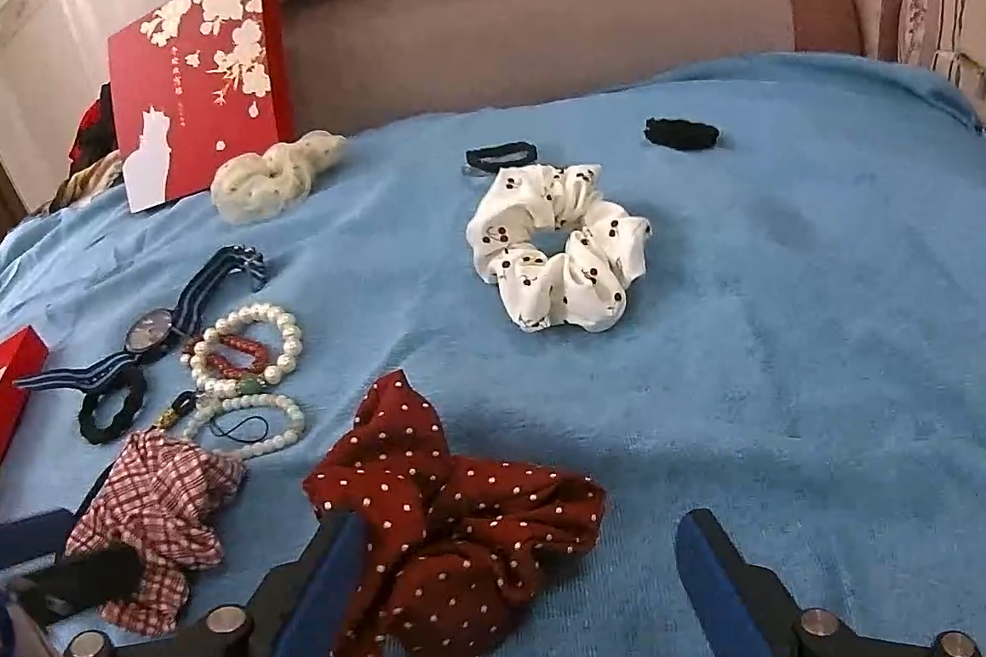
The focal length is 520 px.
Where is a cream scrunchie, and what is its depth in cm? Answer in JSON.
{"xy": [578, 285], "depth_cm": 20.8}
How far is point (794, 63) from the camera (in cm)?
39.5
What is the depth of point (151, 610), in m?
0.14
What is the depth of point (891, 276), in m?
0.20
